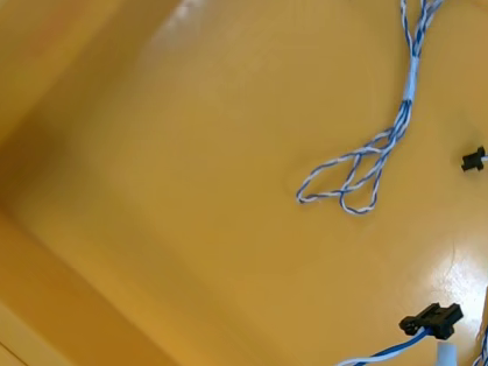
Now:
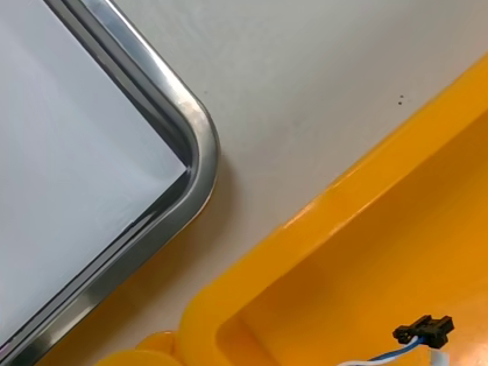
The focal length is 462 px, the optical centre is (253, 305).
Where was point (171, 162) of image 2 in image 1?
out of view
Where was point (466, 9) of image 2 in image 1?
out of view
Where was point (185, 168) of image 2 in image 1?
out of view
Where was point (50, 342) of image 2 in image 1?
out of view
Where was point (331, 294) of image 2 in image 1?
[70, 153]
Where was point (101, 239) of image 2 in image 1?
out of view
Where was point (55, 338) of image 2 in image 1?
out of view
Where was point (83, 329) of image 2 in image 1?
out of view
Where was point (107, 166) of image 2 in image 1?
out of view
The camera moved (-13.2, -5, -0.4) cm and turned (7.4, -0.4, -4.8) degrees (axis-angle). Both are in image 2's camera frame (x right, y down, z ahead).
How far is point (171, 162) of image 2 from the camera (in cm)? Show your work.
Match in image 1: out of view, so can't triangulate
Estimated depth ≈ 24.3 cm
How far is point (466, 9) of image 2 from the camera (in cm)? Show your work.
Match in image 1: out of view, so can't triangulate
Estimated depth ≈ 23.2 cm
